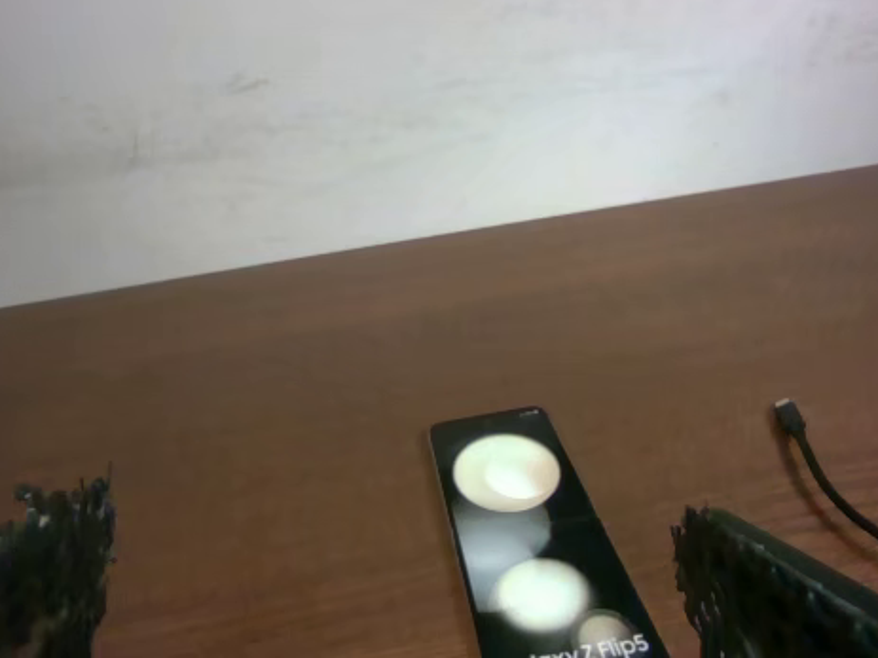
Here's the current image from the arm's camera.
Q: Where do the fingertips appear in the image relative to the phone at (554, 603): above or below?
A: In the image, the fingertips are above the phone at (554, 603).
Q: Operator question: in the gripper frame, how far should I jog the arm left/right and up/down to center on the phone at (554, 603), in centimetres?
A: Move the gripper 6.3 cm to the right and 15.1 cm down.
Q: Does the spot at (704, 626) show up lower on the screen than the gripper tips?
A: Yes.
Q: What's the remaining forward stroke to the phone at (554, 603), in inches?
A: 4.3 in from the fingertips.
